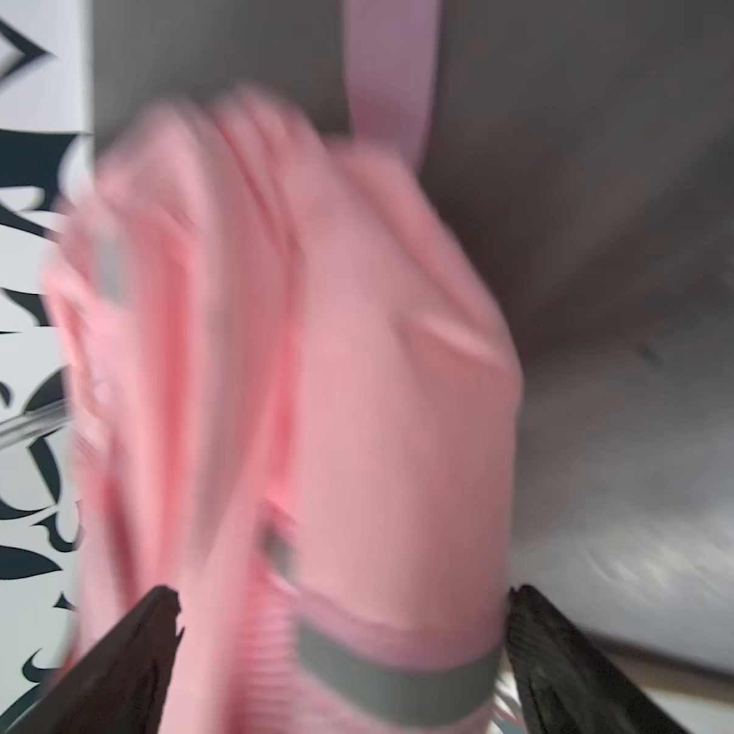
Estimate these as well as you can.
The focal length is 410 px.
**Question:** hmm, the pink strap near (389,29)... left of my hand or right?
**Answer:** Right for the pink strap near (389,29).

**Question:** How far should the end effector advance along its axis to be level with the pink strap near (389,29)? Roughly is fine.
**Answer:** Roughly 0.09 m ahead of the tips.

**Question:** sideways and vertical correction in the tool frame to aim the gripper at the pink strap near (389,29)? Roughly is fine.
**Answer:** The gripper should go 0.02 m to the right and 0.12 m up.

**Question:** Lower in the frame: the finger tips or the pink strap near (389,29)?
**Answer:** The finger tips are lower in the frame.

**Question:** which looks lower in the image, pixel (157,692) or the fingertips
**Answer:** In the image, pixel (157,692) appears lower than the fingertips.

